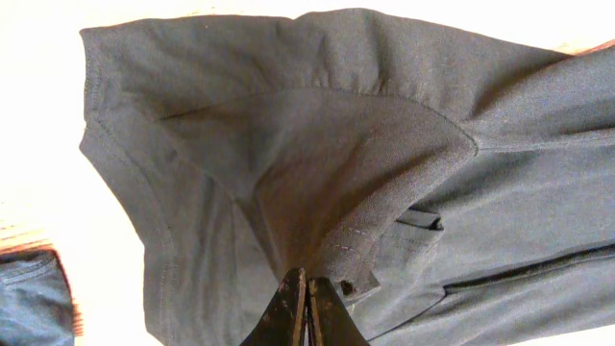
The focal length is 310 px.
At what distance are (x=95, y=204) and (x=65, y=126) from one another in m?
0.060

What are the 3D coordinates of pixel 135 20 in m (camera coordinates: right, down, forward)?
(-0.108, -0.095, 0.192)

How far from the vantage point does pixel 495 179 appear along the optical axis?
0.228m

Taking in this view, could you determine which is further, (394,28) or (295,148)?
(295,148)

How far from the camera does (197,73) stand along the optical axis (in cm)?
20.6

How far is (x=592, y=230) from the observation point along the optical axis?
24.8 cm

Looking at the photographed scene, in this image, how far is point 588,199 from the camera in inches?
9.38

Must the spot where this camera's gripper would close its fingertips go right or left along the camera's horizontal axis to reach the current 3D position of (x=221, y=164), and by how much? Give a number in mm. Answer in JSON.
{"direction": "left", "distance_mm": 63}

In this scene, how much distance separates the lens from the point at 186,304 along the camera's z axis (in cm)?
26.6

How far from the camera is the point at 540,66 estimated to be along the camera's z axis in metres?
0.206

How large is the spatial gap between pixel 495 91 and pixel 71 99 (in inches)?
11.26

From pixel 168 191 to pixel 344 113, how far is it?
0.141 meters

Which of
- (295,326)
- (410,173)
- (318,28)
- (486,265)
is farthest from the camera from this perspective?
(486,265)

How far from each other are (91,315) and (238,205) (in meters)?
0.171

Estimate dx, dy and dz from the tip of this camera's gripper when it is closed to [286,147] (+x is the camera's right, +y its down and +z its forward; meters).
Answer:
(-0.015, -0.052, 0.129)

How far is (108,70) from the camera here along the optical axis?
20.2 cm

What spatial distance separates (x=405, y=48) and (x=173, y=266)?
0.239 metres

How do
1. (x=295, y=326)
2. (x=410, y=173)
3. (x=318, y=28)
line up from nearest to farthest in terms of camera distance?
(x=295, y=326) < (x=318, y=28) < (x=410, y=173)

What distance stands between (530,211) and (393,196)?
119mm

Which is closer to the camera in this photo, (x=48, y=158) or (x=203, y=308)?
(x=48, y=158)

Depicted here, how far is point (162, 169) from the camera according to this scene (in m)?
0.226

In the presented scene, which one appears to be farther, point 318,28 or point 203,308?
point 203,308

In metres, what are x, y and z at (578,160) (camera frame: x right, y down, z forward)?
(0.199, -0.010, 0.227)

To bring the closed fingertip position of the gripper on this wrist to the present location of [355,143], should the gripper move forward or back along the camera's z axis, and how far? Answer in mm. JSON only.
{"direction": "forward", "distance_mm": 125}

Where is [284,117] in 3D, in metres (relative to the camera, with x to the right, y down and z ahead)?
(-0.017, -0.039, 0.218)

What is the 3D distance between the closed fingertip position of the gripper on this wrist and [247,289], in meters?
0.185

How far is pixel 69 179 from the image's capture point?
226 millimetres
